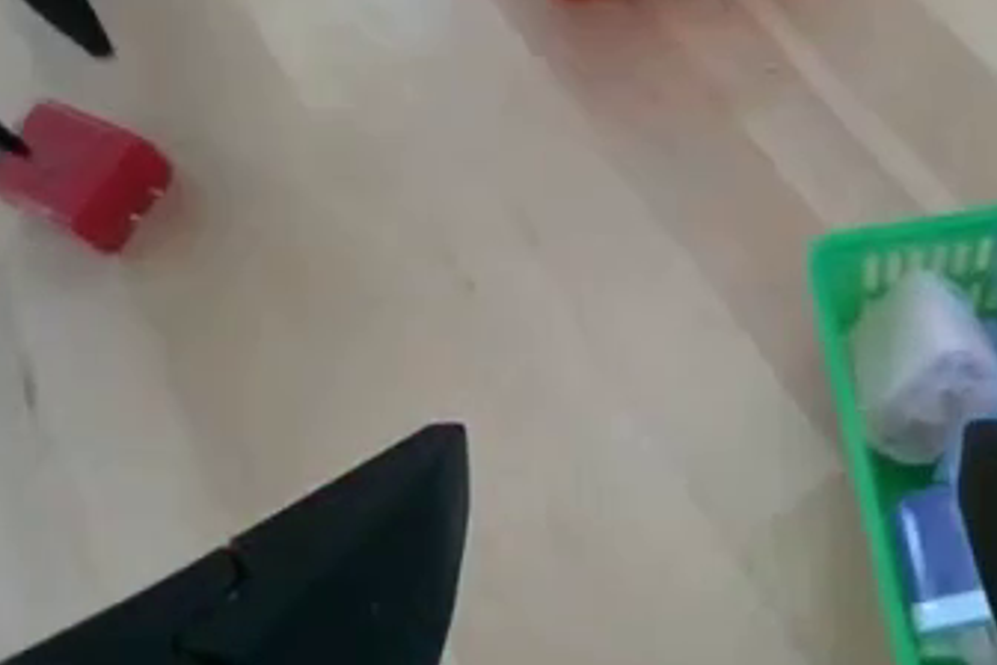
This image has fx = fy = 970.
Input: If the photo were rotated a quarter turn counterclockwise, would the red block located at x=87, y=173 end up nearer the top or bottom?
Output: Bottom.
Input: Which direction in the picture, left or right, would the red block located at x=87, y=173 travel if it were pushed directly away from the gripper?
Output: Left.
